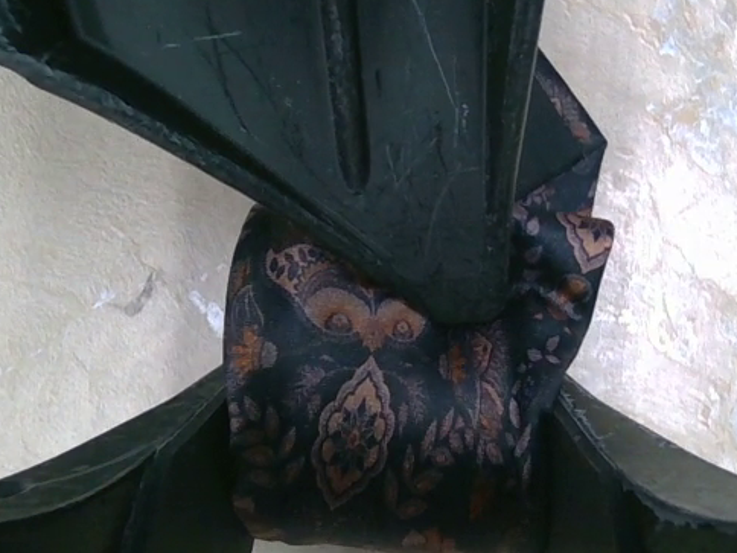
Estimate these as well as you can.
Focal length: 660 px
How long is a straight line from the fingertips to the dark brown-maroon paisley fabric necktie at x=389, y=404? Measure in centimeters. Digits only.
4.2
